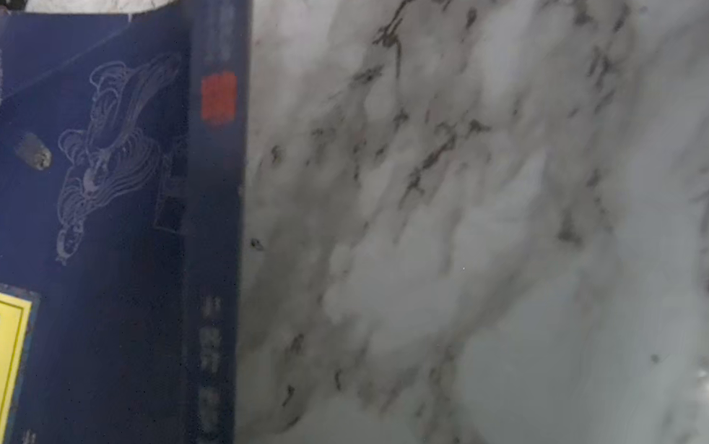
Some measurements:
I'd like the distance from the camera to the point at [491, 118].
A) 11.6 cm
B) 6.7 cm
A
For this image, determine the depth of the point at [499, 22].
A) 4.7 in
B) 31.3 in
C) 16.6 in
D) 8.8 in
A
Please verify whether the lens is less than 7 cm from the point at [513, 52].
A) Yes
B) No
B
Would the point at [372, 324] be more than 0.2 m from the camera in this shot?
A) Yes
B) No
B
